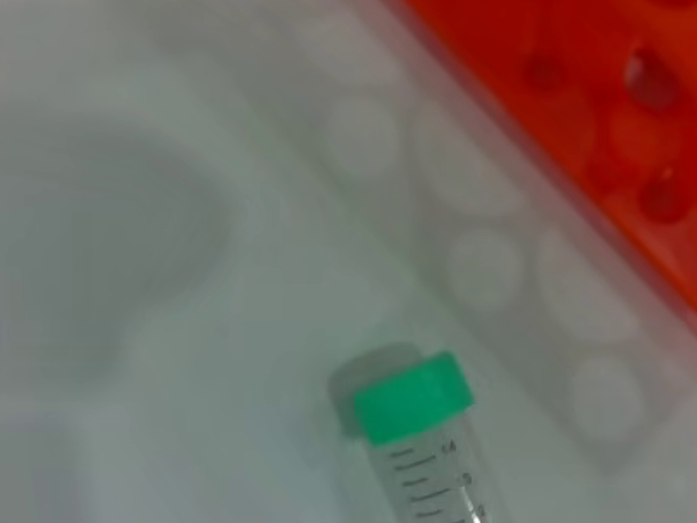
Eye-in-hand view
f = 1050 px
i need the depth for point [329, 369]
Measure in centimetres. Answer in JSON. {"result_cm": 19.8}
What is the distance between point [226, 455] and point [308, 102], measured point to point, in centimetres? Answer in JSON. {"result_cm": 7.0}
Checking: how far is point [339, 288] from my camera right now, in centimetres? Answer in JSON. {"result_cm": 20.2}
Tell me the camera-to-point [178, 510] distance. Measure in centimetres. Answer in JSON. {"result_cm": 18.6}
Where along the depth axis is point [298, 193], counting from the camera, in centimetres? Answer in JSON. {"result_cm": 20.3}
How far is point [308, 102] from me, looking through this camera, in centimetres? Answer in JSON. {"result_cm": 20.7}
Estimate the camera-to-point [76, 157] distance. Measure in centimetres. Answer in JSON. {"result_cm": 19.3}
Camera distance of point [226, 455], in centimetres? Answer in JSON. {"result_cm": 19.0}
